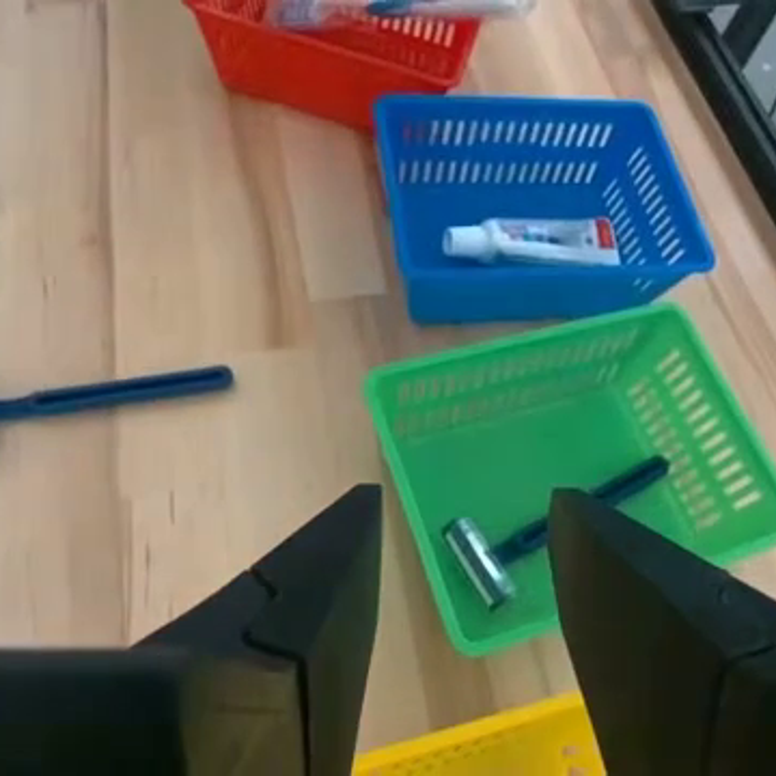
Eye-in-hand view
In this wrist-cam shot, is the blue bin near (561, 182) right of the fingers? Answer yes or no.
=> Yes
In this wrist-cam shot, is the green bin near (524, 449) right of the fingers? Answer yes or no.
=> Yes
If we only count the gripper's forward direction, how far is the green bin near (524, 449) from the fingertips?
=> 203 millimeters
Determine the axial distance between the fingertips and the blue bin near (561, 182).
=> 329 millimeters
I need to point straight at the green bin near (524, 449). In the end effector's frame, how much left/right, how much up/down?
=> Right: 41 millimeters / down: 85 millimeters
